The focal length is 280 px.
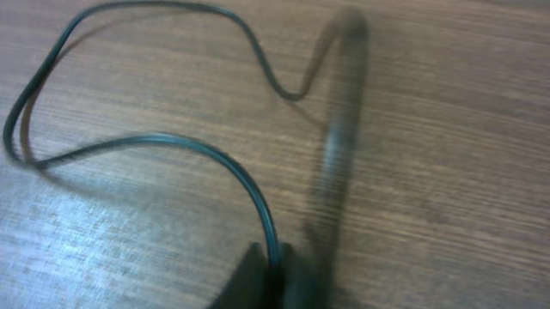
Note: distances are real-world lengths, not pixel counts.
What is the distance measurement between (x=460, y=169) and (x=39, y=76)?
221mm

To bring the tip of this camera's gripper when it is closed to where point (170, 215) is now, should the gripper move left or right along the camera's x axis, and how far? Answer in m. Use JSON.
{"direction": "left", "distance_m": 0.041}

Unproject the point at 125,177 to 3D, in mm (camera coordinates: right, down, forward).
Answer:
(-64, 10, 121)

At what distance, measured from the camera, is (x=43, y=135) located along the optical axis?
0.132 m

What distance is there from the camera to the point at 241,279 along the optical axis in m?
0.067

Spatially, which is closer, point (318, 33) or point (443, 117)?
point (443, 117)

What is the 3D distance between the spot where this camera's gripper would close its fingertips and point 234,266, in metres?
0.017

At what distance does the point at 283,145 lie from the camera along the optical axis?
13.1 centimetres

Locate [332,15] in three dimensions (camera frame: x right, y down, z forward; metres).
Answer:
(0.040, -0.092, 0.184)

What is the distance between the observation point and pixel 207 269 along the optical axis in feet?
0.334

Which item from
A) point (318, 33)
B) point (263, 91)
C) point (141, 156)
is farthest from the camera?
point (318, 33)

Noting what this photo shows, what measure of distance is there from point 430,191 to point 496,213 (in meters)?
0.026

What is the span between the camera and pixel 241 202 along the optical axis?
11.5cm

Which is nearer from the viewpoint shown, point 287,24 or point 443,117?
point 443,117

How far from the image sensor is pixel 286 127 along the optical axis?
0.446ft

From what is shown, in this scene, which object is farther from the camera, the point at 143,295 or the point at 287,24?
the point at 287,24

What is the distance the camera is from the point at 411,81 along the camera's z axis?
15.4 cm

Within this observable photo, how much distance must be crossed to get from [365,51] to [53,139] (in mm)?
172

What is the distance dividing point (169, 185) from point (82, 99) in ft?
0.242

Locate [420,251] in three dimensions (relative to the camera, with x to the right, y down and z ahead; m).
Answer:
(0.057, 0.037, 0.106)

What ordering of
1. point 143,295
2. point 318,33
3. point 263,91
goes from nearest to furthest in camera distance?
point 143,295
point 263,91
point 318,33

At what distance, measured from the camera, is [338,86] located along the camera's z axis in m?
0.151

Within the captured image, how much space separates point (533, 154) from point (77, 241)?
0.661 feet

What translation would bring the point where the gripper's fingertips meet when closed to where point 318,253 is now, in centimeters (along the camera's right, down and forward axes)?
(1.8, 0.3, 1.1)

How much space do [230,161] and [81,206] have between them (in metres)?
0.064

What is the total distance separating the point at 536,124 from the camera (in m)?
0.139
